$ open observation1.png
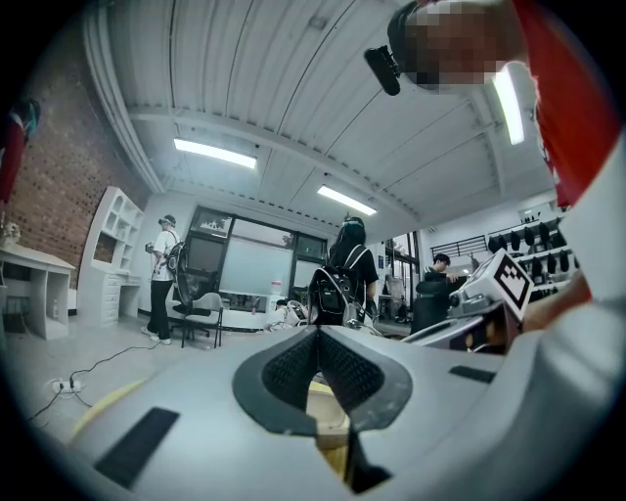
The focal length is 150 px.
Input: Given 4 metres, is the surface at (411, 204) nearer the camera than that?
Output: yes
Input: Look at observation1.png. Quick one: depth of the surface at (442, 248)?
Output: 6.57 metres
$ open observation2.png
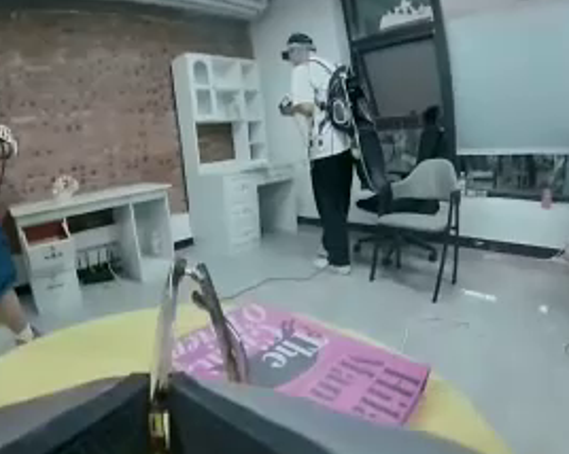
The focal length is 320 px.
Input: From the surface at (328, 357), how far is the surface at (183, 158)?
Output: 3.05 metres
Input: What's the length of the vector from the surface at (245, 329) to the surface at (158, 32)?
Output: 3.37 metres
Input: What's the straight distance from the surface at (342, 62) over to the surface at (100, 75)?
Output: 2.46 metres
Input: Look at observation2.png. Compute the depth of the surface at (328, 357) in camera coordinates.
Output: 0.35 metres
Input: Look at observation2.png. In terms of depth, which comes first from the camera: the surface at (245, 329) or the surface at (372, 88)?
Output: the surface at (245, 329)
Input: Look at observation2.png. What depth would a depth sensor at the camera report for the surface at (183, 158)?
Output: 3.09 metres
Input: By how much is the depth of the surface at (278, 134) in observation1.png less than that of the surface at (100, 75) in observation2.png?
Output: 0.68 metres
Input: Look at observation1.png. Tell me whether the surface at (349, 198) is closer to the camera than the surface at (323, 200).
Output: yes
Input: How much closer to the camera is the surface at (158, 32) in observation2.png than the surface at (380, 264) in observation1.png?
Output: 2.26 metres
